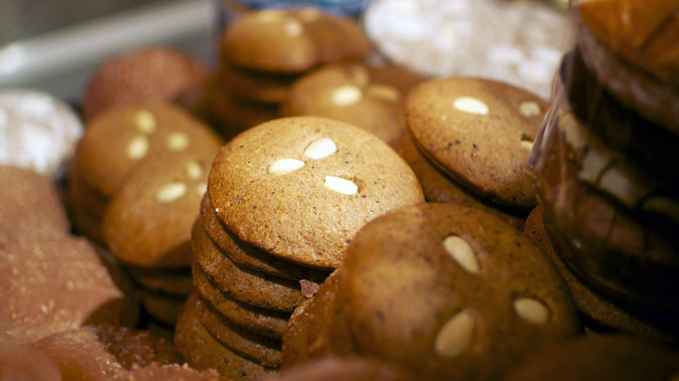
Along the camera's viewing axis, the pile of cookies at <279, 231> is 21.6 cm out.
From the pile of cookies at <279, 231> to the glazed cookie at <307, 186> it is 1.9 cm.
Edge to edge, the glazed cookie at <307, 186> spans 7.2 cm.
